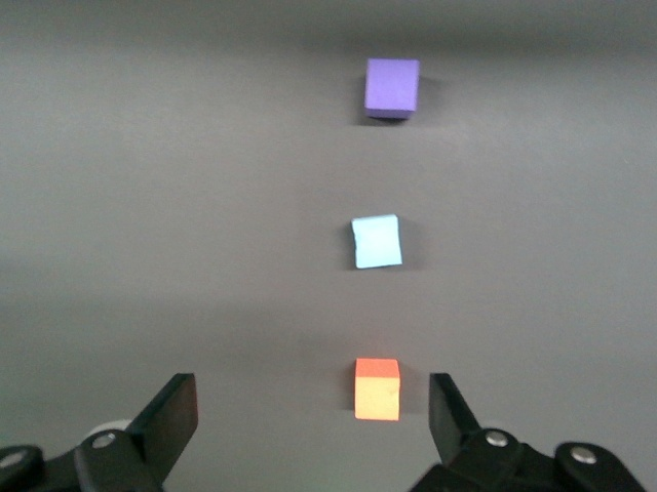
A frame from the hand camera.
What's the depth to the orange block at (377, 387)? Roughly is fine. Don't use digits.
Fifty-five centimetres.
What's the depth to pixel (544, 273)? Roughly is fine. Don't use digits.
Fifty-six centimetres.
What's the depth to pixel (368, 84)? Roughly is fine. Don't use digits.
Forty-nine centimetres.
